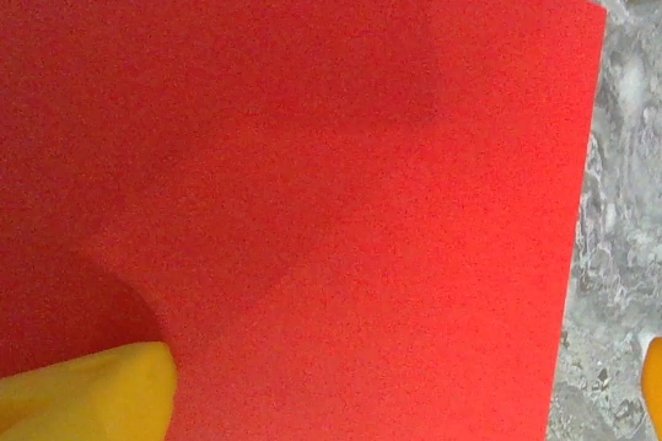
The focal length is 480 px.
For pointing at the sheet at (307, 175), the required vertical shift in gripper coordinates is up.
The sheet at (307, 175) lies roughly 4.6 centimetres from the fingertips.
